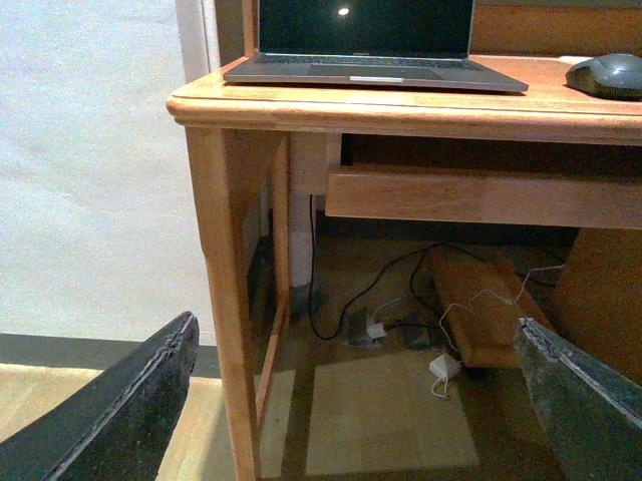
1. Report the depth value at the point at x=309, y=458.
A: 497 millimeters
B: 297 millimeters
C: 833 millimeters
C
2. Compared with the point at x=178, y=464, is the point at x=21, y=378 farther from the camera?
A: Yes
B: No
A
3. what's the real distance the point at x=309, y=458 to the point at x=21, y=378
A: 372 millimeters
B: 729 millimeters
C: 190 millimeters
B
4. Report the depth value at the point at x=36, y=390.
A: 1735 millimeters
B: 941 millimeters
B
